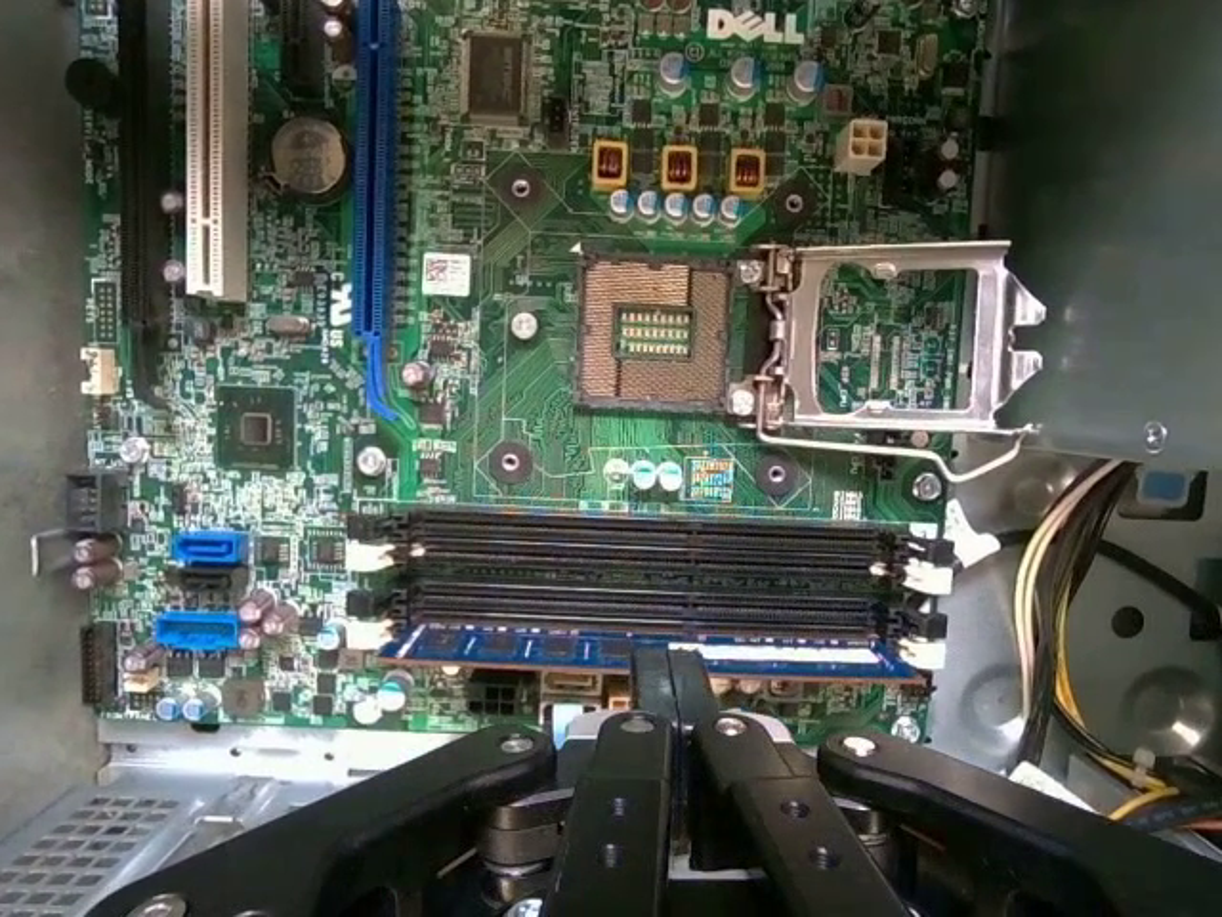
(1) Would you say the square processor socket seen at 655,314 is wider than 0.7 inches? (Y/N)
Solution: Y.
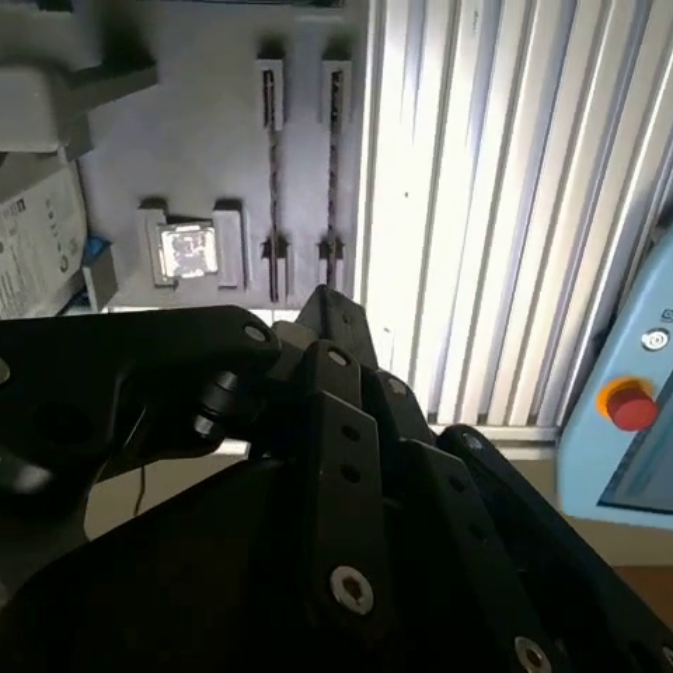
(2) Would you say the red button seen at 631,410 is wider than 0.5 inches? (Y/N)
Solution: Y.
